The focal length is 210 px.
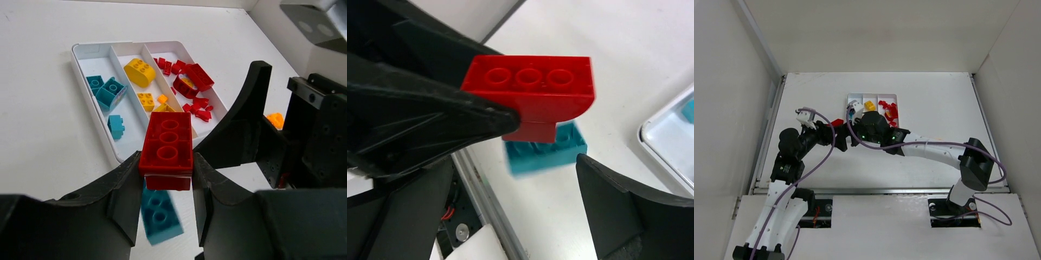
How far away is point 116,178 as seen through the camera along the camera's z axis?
0.10 m

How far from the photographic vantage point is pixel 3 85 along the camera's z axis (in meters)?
0.36

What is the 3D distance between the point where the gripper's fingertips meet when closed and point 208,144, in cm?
5.9

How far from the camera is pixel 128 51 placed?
0.49 meters

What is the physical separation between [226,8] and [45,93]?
2.387 ft

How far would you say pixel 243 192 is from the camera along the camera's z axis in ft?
0.25

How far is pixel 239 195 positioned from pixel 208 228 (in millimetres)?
16

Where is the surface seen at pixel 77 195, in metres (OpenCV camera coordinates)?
(-0.034, 0.022, 0.074)

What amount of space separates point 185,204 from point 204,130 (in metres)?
0.17

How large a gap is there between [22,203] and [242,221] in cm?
4.3

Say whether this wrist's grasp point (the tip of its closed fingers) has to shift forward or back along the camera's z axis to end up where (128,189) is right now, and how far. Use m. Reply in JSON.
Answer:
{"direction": "back", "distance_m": 0.049}

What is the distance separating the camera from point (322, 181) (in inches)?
5.08

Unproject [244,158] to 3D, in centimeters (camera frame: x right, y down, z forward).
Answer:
(6.9, 2.5, 21.0)

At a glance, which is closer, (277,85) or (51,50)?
(51,50)

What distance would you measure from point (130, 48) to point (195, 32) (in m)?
0.26

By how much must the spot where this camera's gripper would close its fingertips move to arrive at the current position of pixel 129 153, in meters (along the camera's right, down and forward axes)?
(-0.075, 0.020, 0.227)

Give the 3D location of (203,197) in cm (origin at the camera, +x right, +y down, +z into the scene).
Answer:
(1.1, 2.5, 8.4)

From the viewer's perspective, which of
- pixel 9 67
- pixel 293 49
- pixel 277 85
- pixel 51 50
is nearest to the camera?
pixel 9 67

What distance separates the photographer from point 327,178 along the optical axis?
12.6cm

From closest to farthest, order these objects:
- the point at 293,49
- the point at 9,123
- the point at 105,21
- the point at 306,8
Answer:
1. the point at 306,8
2. the point at 9,123
3. the point at 105,21
4. the point at 293,49

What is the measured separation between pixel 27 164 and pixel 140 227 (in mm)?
199

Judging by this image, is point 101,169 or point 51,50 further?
point 51,50

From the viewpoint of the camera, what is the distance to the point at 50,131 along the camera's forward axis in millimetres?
353

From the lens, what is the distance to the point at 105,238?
2.75 inches

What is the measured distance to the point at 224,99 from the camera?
1.792 ft

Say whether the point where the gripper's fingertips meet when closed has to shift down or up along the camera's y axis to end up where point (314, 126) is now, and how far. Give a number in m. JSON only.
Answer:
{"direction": "up", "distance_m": 0.020}

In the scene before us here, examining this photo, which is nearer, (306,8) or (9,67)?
(306,8)
